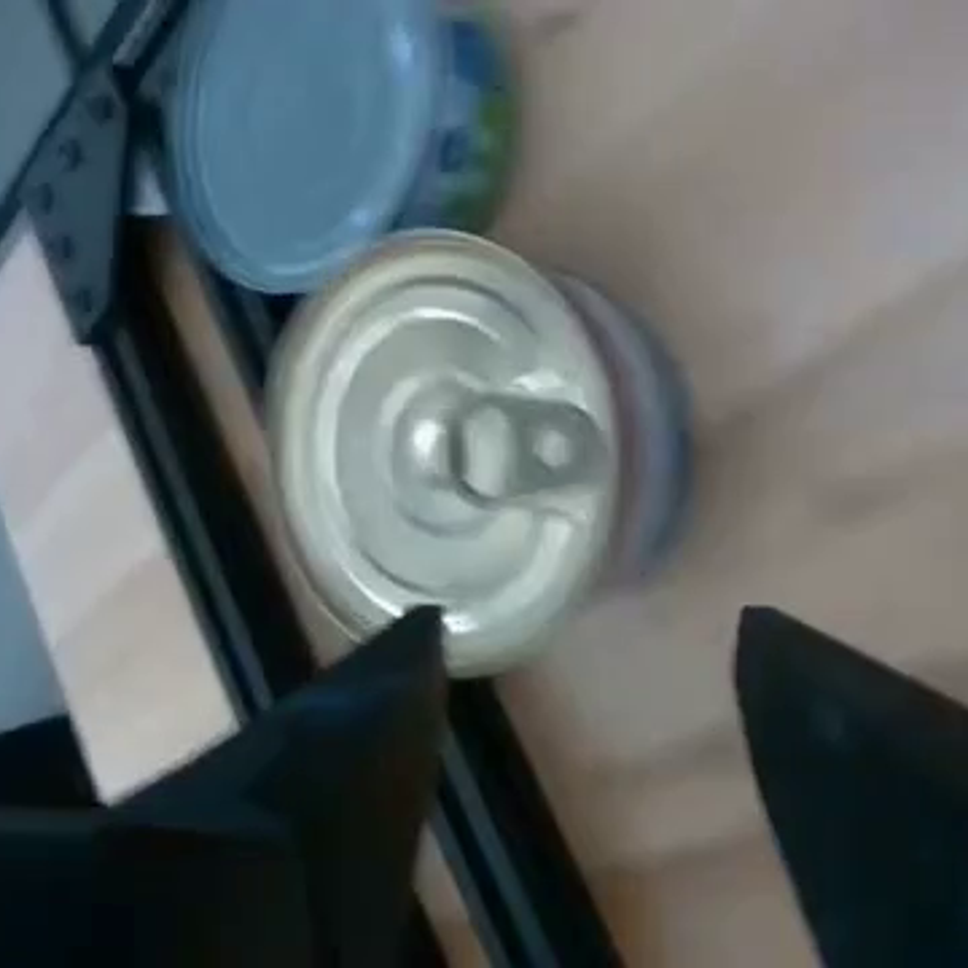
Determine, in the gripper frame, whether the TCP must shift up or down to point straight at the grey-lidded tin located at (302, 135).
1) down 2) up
2)
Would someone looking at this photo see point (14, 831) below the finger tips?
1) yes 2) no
1)
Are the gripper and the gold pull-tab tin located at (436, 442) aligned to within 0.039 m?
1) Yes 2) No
1)
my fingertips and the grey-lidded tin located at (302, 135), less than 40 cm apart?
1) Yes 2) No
1)
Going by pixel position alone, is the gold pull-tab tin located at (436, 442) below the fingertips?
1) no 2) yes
1)
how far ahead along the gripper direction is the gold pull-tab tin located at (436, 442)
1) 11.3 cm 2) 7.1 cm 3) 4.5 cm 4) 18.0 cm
2)
